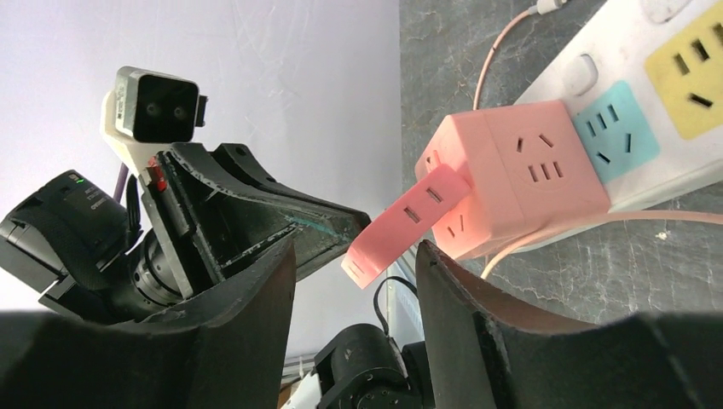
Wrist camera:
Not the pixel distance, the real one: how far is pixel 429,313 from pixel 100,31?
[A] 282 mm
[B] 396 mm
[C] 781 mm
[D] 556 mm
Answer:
D
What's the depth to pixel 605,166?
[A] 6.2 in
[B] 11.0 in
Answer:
A
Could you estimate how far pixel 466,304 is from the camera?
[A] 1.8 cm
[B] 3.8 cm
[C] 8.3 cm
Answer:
C
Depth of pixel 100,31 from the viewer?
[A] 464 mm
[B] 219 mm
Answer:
A
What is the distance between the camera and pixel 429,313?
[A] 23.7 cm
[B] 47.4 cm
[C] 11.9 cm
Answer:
C
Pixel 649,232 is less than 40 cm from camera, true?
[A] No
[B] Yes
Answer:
B
